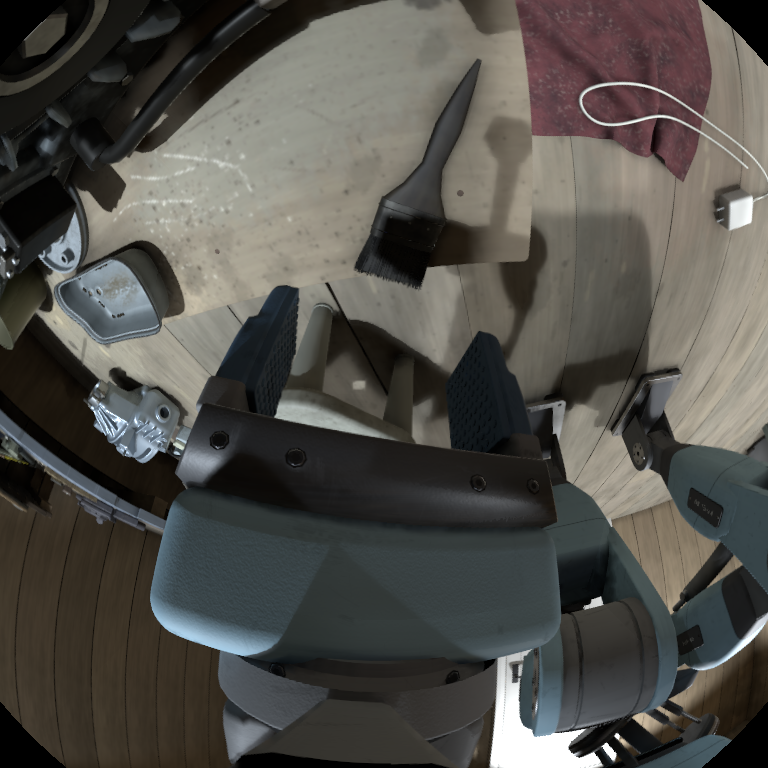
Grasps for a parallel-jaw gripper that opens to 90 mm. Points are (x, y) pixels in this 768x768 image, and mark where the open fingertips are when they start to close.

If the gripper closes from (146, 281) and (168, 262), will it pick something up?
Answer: Yes

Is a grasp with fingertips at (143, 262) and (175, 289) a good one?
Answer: No

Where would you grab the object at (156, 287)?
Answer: [[121, 241], [170, 272]]

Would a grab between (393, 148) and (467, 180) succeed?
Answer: Yes

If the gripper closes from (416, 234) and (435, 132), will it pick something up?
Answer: No

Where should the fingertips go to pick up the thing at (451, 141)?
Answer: [[395, 161], [458, 186]]

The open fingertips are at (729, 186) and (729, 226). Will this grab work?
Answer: Yes

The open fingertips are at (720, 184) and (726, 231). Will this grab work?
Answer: Yes

